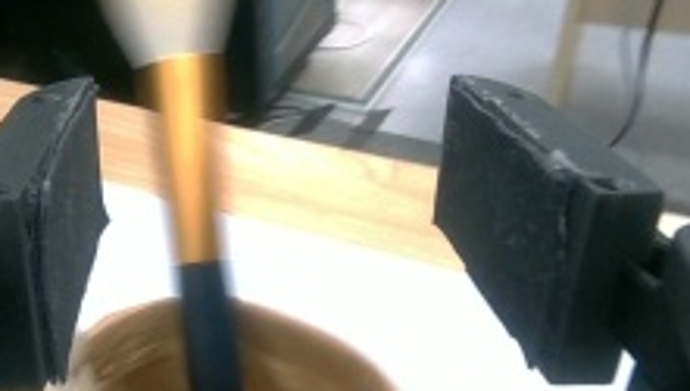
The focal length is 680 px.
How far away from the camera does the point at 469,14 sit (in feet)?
7.640

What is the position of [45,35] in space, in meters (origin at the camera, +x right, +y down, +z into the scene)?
(-0.600, -0.319, 1.267)

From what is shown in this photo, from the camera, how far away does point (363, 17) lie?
2.323 metres

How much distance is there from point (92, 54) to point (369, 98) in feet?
2.558

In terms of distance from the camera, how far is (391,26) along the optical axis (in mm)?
2256

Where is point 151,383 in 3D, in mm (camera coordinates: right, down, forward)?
(-47, 46, 163)

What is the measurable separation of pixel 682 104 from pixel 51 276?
6.584 feet

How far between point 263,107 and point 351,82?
35.9 centimetres

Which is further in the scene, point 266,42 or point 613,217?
point 266,42

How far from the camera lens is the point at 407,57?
2070mm

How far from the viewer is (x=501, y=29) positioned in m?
2.229

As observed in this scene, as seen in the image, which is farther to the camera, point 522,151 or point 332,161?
point 332,161

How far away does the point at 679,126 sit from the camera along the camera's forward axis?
5.863 feet

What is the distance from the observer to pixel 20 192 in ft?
0.234

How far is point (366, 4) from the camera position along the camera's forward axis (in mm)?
2409

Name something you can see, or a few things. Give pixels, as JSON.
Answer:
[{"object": "brush handle", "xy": [195, 229]}]

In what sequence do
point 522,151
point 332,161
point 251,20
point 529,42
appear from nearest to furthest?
point 522,151 → point 332,161 → point 251,20 → point 529,42

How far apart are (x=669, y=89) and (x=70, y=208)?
2.071 m
